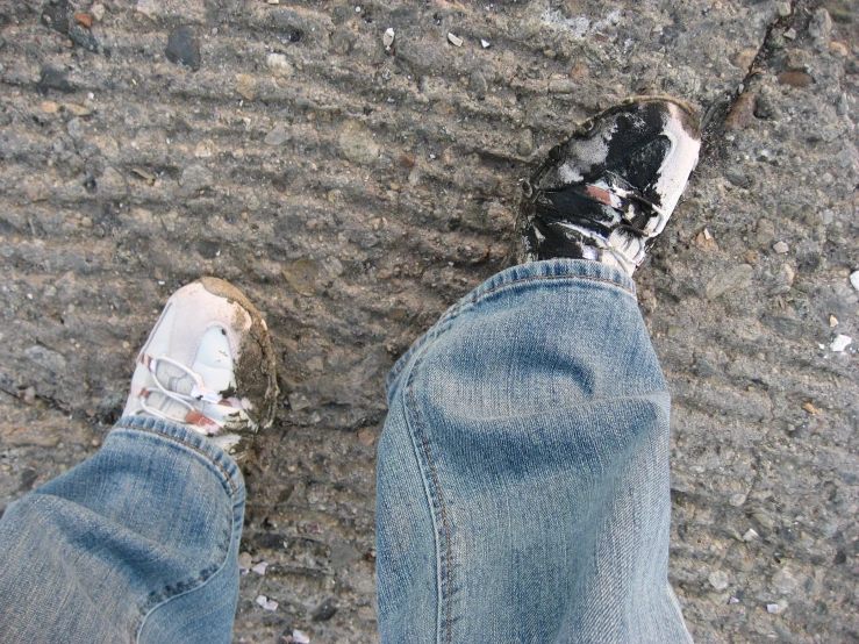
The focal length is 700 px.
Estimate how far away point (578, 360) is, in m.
0.443
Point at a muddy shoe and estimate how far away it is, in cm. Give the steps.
Position in the image: (611, 185)
Endpoints: (519, 262), (693, 111)
Size in the image = √((693 - 519)² + (262 - 111)²) = 230 px
Actual size ≈ 17.2 cm
Depth = focal length × actual size / size in the image = 700 × 17.2 / 230 = 52.3 cm
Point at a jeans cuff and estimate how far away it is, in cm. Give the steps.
Position in the image: (520, 278)
Endpoints: (385, 383), (613, 266)
Size in the image = √((613 - 385)² + (383 - 266)²) = 256 px
Actual size ≈ 16.9 cm
Depth = focal length × actual size / size in the image = 700 × 16.9 / 256 = 46.2 cm
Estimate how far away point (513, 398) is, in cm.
44.4
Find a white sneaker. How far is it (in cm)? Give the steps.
Position in the image: (207, 364)
Endpoints: (205, 278), (215, 442)
Size in the image = √((215 - 205)² + (442 - 278)²) = 164 px
Actual size ≈ 12.5 cm
Depth = focal length × actual size / size in the image = 700 × 12.5 / 164 = 53.4 cm
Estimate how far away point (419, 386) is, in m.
0.448
